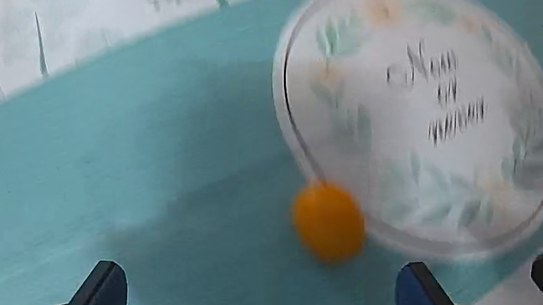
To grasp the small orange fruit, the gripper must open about 1.2 in.
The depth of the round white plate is 8.4 in.
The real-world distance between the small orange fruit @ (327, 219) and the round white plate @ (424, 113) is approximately 3.9 in.
